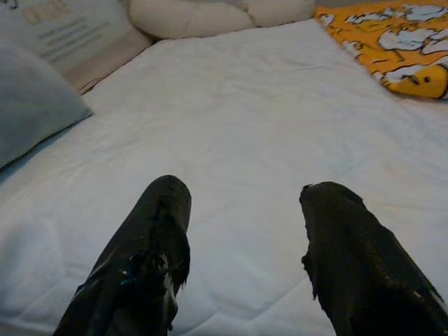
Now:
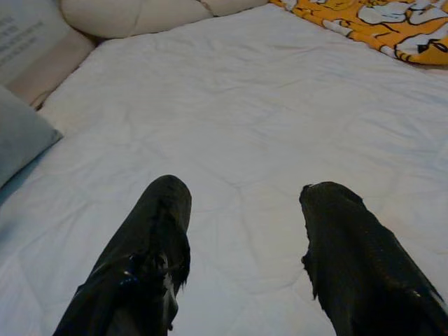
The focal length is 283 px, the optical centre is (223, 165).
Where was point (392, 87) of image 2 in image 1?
[359, 110]
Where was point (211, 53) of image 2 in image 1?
[233, 61]
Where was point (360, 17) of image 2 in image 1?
[380, 41]
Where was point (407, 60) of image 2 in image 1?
[387, 88]
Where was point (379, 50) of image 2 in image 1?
[371, 75]
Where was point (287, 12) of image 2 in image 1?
[321, 29]
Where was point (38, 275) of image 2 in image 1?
[37, 200]
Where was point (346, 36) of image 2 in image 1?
[355, 58]
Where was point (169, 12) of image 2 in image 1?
[216, 20]
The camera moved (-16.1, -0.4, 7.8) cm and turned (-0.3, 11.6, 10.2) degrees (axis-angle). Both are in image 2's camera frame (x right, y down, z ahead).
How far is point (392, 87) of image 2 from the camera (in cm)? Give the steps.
In image 1: (359, 110)
Lens distortion: small
Without the rotation = (359, 110) rotated by (0.3, -11.6, -10.2) degrees = (283, 95)
Shift in x = 283 − 392 = -109 px
Pixels from centre = 283 − 223 = 60 px
Depth = (focal length × move right − pixels from centre × move ahead) ÷ shift = (283 × (-16.1) − 60 × 7.8) ÷ (-109) = (-4556.3 − 468) ÷ (-109) = -5024.3 ÷ (-109) = 46.1 cm
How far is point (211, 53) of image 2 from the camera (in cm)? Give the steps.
In image 1: (233, 61)
Lens distortion: small
Without the rotation = (233, 61) rotated by (0.3, -11.6, -10.2) degrees = (156, 62)
Shift in x = 156 − 211 = -55 px
Pixels from centre = 156 − 223 = -67 px
Depth = (focal length × move right − pixels from centre × move ahead) ÷ shift = (283 × (-16.1) − (-67) × 7.8) ÷ (-55) = (-4556.3 − (-522.6)) ÷ (-55) = -4033.7 ÷ (-55) = 73.3 cm
